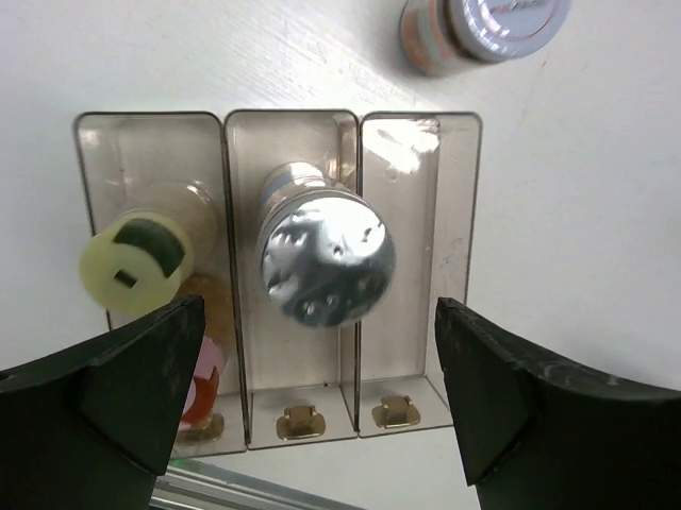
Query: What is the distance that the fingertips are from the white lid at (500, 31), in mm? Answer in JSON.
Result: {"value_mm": 172}
